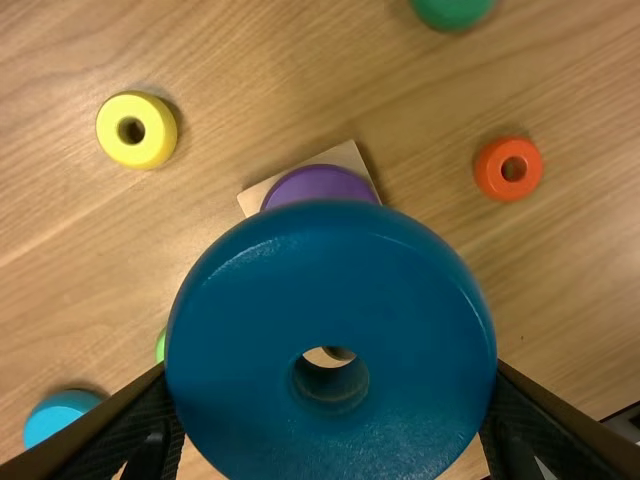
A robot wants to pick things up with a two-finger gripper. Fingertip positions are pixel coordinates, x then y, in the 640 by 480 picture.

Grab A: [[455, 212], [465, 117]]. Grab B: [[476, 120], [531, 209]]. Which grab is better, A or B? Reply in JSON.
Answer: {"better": "B", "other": "slips"}

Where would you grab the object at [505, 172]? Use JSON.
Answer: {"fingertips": [[495, 214], [508, 120]]}

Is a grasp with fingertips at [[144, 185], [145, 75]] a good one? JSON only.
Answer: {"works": true}

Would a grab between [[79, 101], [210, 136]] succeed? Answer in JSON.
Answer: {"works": true}

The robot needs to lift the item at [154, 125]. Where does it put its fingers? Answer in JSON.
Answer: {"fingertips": [[141, 185], [148, 75]]}

